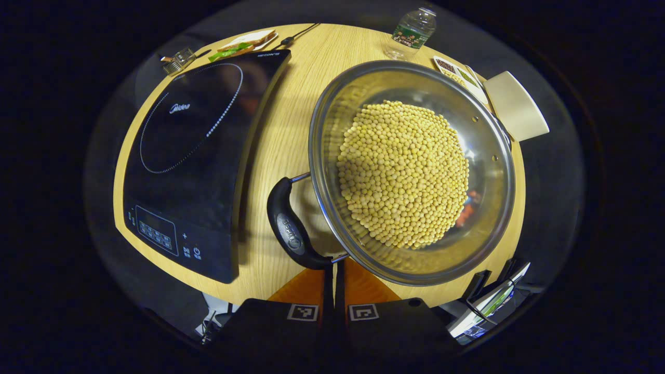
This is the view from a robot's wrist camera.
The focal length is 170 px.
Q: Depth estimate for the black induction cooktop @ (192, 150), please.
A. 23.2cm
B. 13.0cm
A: B
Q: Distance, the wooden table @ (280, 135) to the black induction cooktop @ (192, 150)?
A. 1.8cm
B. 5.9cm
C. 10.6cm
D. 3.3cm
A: C
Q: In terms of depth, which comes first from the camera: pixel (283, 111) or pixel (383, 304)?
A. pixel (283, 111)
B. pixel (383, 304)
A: B
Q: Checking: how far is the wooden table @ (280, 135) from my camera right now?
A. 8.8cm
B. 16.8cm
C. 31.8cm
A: B
